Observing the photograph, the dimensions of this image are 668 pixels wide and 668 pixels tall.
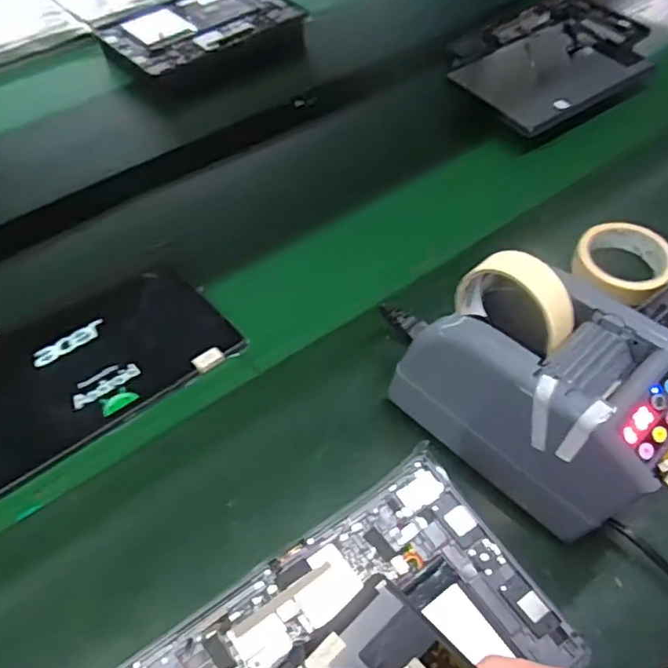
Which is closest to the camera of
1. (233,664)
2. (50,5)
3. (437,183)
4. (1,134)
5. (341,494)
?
(233,664)

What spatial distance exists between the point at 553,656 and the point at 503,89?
33.12 inches

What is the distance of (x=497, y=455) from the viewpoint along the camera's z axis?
17.18 inches

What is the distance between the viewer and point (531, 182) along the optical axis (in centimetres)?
76.0

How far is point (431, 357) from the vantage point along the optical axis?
0.45 m

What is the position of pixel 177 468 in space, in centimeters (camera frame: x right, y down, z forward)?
(-12.7, 11.4, 48.3)

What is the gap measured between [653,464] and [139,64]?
0.80 meters

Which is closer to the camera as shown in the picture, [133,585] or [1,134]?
[133,585]

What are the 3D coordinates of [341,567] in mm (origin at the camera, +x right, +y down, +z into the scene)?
(5, 152, 362)

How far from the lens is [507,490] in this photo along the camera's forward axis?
1.460 ft

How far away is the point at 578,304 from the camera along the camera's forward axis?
42.8 centimetres

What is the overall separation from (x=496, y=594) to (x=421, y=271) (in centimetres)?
35.4

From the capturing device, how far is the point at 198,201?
72.1 centimetres

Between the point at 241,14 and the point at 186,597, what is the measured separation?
0.83 m

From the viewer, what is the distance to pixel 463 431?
1.491 ft

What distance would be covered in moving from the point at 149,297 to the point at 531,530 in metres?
0.42

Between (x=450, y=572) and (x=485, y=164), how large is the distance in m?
0.54

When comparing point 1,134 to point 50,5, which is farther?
point 50,5

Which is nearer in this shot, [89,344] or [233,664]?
[233,664]

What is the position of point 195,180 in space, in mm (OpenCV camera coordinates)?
(-151, -160, 725)

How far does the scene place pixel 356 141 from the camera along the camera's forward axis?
0.76 meters

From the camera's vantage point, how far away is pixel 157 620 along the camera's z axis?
0.41m

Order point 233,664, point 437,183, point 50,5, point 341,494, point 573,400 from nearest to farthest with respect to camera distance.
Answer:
point 233,664, point 573,400, point 341,494, point 437,183, point 50,5
